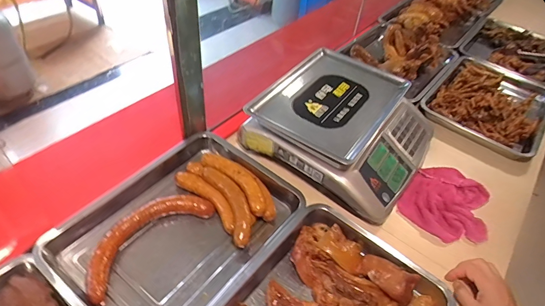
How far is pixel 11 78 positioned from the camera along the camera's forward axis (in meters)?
2.148

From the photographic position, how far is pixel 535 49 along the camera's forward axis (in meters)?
1.423

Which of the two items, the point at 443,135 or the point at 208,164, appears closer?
the point at 208,164

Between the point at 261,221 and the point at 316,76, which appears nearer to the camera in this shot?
the point at 261,221

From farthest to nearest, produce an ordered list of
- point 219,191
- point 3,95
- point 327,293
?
point 3,95, point 219,191, point 327,293

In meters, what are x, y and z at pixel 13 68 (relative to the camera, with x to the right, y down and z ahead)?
(-1.567, -0.511, 2.157)

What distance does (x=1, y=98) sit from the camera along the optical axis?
2.169 m

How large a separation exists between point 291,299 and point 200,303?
0.141 m

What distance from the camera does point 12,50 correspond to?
6.971 ft

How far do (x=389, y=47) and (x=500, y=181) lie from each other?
20.54 inches

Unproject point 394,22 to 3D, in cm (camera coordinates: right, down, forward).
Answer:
(43.3, -46.6, 126.0)

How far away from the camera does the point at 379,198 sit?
68.1 cm

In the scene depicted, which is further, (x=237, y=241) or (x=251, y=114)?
(x=251, y=114)

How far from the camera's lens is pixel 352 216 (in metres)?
0.728

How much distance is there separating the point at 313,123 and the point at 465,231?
363 mm

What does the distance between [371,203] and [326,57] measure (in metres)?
0.399

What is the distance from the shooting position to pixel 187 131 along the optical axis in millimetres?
743

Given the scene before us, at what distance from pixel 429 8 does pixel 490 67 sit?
36.7 centimetres

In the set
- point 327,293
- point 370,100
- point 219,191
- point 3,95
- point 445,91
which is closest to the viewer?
point 327,293

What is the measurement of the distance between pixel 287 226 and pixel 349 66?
44.9 centimetres

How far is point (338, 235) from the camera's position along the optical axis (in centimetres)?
62.7

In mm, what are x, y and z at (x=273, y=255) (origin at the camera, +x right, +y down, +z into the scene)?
(1, 180, 620)

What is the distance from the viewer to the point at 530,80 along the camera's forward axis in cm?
117.0
